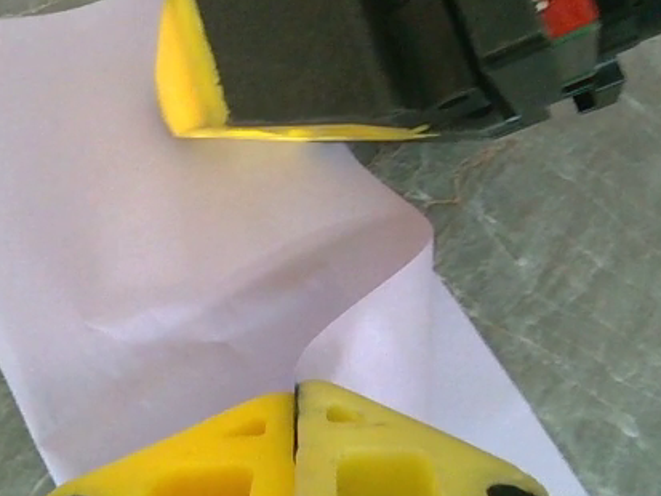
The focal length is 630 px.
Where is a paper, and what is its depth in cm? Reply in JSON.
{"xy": [156, 280], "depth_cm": 11.9}
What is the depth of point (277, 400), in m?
0.085
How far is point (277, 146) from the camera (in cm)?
14.2
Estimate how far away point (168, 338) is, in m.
0.115
